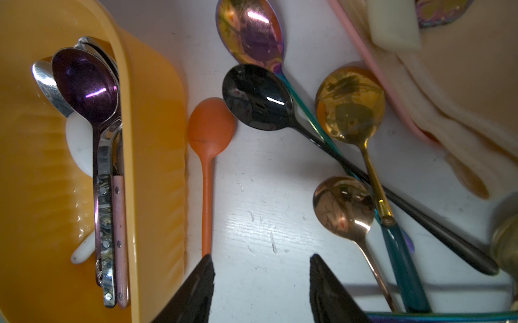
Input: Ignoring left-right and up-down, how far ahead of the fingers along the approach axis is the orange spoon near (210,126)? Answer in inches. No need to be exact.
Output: 3 in
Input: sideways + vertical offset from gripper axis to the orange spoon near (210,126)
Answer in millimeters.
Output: Left by 38 mm, up by 48 mm
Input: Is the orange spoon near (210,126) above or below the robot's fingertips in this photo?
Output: Above
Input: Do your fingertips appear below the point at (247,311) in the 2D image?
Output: No
